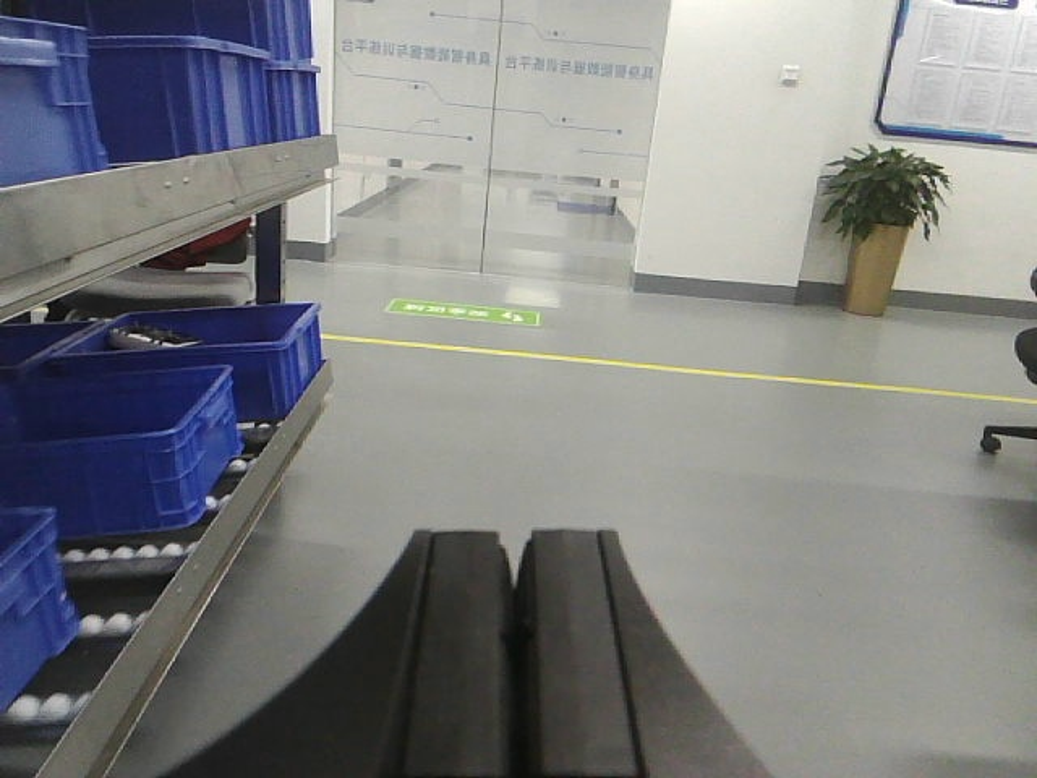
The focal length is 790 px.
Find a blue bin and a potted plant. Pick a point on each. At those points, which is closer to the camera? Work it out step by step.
Blue bin: at (38, 611), depth ≈ 91.6 cm
Potted plant: at (887, 190), depth ≈ 431.3 cm
Compare the depths: 91.6 < 431.3
Answer: blue bin
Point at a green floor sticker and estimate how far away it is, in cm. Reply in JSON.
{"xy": [401, 307], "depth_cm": 393.7}
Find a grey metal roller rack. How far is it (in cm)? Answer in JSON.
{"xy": [73, 230], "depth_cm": 75.7}
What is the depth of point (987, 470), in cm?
257.2
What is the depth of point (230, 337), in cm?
191.0
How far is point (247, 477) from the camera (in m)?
1.353
